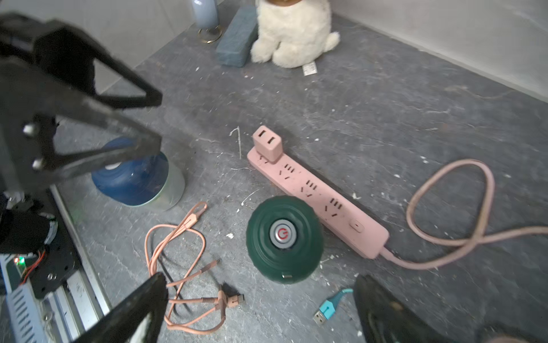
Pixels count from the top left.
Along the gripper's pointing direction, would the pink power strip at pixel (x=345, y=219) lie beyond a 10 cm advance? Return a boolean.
true
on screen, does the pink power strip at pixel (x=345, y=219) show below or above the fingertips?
above
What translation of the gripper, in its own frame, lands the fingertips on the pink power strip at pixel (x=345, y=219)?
right: 4.3 in / down: 3.4 in / forward: 5.8 in
